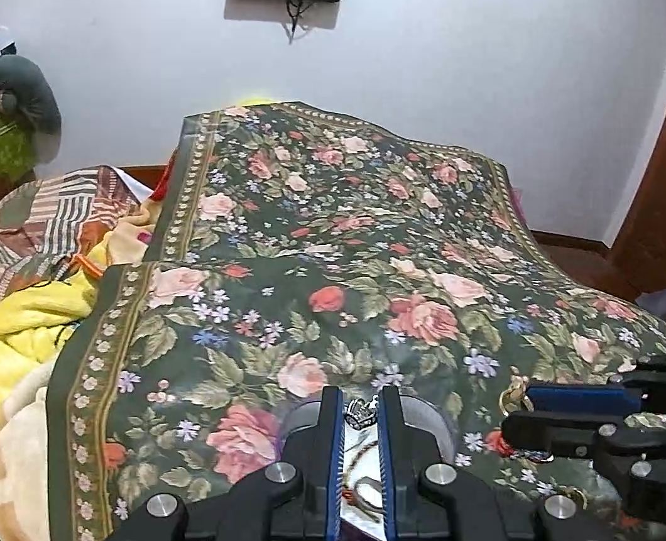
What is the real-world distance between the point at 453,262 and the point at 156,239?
389 millimetres

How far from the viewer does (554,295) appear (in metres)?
0.391

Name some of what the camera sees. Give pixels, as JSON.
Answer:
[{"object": "silver charm", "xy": [359, 413]}]

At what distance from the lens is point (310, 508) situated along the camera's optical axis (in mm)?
69

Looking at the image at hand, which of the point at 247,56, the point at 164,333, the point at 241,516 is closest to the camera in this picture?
the point at 241,516

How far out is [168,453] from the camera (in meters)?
0.193

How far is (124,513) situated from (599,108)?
2.251 meters

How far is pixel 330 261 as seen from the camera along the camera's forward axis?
39.2cm

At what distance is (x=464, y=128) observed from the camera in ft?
5.137

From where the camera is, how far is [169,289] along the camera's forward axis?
307 millimetres

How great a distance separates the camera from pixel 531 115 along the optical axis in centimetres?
154.5

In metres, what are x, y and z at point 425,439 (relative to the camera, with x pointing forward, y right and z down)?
(0.092, 0.024, 0.044)

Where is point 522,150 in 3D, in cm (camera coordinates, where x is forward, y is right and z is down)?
(165.5, 90.4, -60.2)

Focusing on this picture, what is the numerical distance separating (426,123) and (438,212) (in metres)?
0.994

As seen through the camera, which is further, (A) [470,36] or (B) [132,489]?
(A) [470,36]

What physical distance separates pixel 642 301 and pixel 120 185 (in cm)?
211.3

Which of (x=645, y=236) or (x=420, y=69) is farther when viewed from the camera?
(x=645, y=236)

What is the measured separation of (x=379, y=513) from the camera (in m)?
0.167
